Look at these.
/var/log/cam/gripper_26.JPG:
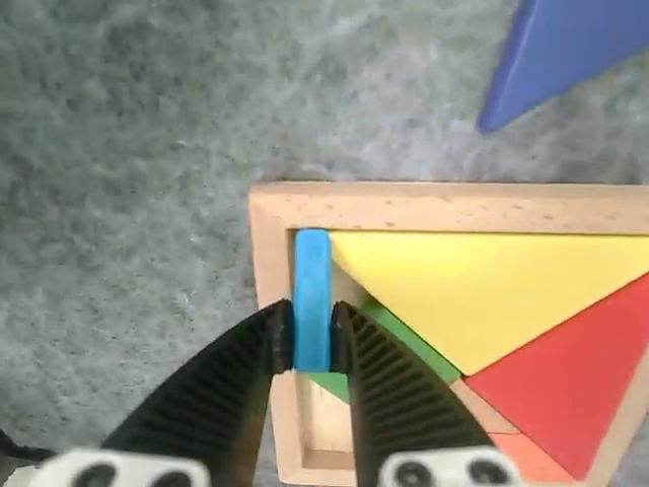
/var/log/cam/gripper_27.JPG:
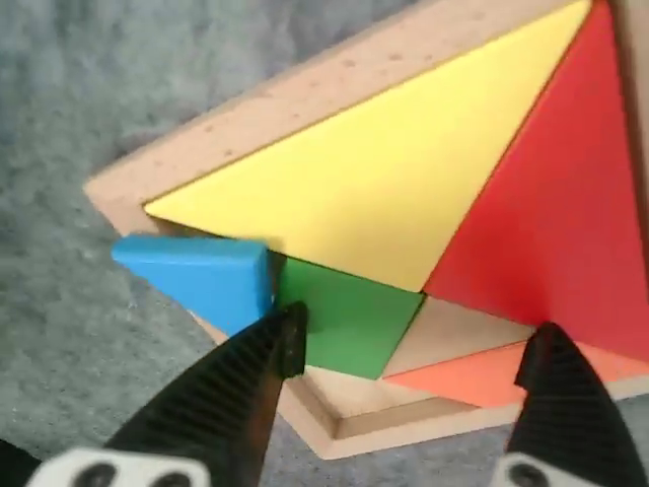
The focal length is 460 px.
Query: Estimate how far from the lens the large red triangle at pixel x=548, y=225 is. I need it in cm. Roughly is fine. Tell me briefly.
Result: I'd say 10 centimeters.
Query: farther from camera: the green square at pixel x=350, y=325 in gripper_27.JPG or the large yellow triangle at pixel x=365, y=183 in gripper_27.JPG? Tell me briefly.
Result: The green square is further away.
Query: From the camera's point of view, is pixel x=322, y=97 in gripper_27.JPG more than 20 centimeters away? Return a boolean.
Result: false
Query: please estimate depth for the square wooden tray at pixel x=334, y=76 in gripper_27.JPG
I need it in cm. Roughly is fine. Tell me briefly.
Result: Estimated at 8 centimeters.
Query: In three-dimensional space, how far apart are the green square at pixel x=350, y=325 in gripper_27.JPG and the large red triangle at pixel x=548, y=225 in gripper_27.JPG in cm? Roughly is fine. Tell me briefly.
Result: Looks like 5 centimeters.
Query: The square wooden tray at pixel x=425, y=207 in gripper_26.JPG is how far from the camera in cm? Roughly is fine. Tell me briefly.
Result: It's 11 centimeters away.
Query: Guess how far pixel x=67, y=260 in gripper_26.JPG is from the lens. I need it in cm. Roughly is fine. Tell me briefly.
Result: I'd estimate 14 centimeters.
